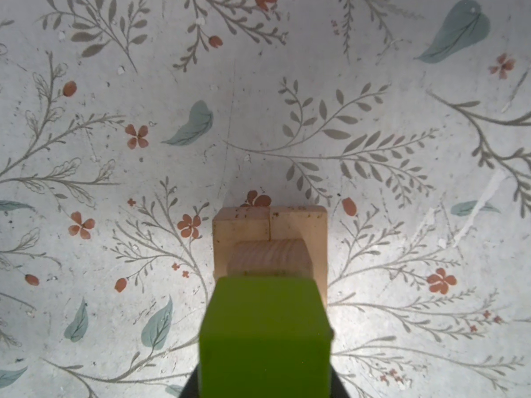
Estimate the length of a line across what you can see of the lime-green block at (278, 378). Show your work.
Physical size ~ 2.9 cm
Edges: (199, 378), (330, 378)
Apparent size = 330 - 199 = 131 px
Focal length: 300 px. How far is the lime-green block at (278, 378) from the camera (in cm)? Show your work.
Distance from the camera = focal length * physical size / apparent size = 300 * 2.9 / 131 = 6.6 cm
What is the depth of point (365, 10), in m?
0.138
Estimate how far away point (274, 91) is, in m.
0.145
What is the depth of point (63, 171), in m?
0.155
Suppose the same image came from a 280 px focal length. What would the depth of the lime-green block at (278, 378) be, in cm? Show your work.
Distance from the camera = focal length * physical size / apparent size = 280 * 2.9 / 131 = 6.2 cm
